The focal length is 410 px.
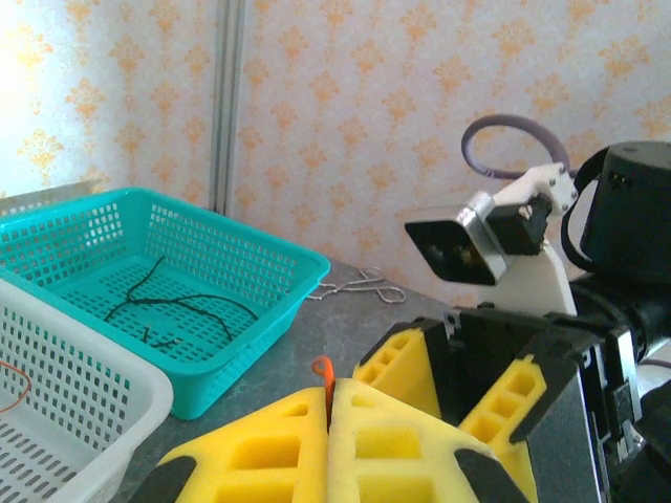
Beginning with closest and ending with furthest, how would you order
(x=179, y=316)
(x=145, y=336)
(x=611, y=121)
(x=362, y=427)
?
(x=362, y=427), (x=145, y=336), (x=179, y=316), (x=611, y=121)

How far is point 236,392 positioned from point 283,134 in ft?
1.689

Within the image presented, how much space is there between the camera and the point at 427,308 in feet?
2.185

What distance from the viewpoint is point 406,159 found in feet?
2.322

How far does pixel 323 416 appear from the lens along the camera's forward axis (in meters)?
0.074

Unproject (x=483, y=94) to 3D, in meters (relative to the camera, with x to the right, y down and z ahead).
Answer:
(0.234, -0.240, 0.625)

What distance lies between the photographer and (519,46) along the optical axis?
1.920 ft

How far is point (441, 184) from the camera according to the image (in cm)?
69.6

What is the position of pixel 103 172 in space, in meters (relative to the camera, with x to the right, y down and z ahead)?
(-0.356, -0.125, 0.641)

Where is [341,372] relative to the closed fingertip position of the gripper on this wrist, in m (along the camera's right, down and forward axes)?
(0.012, 0.111, 0.406)

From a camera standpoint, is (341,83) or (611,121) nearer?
(611,121)

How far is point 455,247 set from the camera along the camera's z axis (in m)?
0.186

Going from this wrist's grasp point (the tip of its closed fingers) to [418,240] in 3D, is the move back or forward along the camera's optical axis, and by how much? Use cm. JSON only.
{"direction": "forward", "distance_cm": 10.6}

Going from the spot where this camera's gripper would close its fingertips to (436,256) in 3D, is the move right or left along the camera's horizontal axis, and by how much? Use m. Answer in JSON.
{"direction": "right", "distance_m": 0.050}

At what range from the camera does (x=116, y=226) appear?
602mm

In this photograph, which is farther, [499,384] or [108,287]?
[108,287]

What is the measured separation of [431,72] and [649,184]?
0.521m

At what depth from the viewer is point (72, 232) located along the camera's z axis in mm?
543

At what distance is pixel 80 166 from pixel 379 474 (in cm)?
68.1

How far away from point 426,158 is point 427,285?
23.2cm

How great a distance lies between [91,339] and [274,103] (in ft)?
1.892

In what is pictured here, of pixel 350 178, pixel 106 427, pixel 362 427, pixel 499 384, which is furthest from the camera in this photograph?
pixel 350 178

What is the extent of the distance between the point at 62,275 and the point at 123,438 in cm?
36.5

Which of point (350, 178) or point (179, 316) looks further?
point (350, 178)

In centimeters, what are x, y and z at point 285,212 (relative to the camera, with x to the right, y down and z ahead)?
(-9.2, -8.3, 85.1)

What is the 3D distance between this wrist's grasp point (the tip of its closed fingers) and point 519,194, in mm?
131

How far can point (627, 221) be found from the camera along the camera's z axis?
0.201 m
